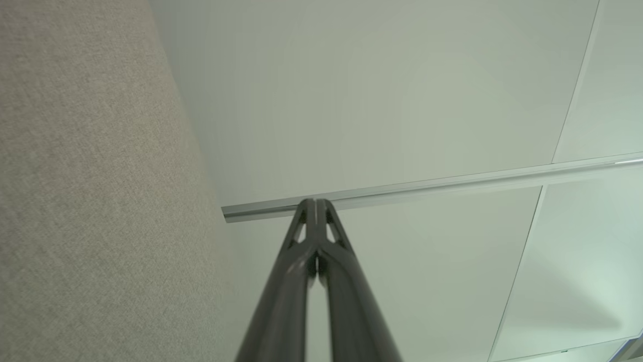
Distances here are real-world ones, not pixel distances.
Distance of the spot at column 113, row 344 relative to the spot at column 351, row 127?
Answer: The distance of the spot at column 351, row 127 from the spot at column 113, row 344 is about 638mm.
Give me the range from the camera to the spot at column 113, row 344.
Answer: From the viewpoint of this photo, the spot at column 113, row 344 is 186mm away.
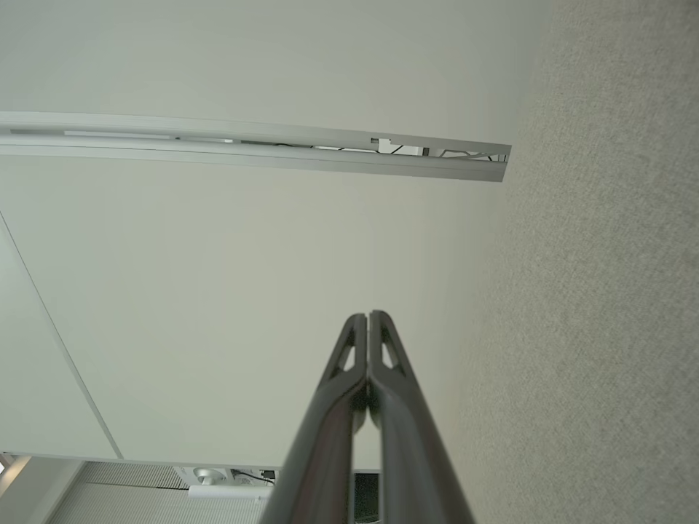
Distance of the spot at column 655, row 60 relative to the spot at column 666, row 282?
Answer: The distance of the spot at column 666, row 282 from the spot at column 655, row 60 is about 103mm.
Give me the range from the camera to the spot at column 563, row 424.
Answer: From the viewpoint of this photo, the spot at column 563, row 424 is 203mm away.
